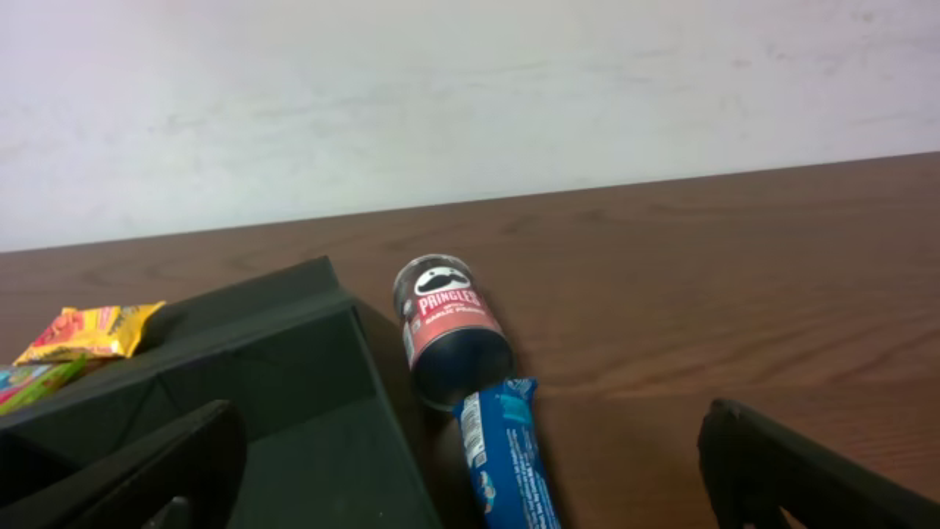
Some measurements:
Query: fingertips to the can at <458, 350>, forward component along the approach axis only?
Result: 17.0 cm.
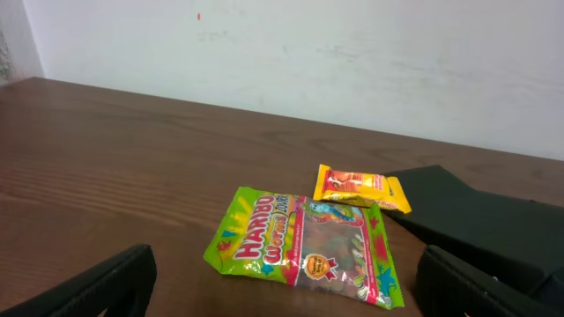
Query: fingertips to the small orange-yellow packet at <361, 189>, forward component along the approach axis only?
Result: 25.0 cm.
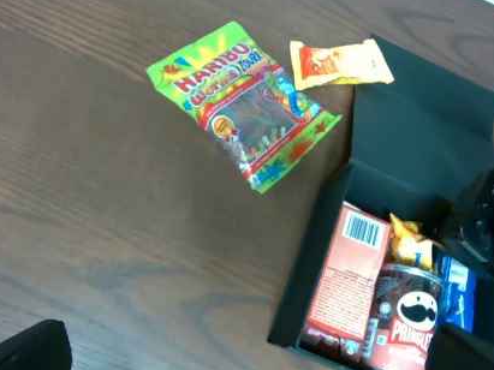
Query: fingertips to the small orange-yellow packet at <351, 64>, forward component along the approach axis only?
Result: 42.8 cm.
